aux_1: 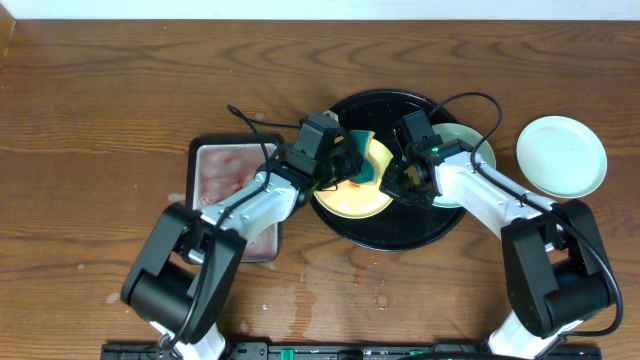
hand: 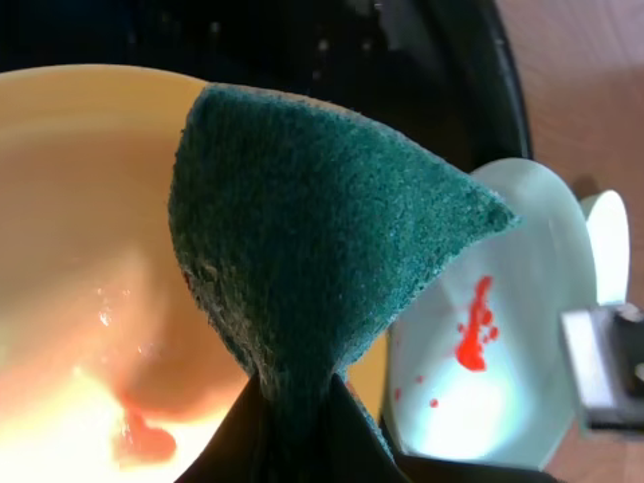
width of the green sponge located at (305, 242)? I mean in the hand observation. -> 5.4 centimetres
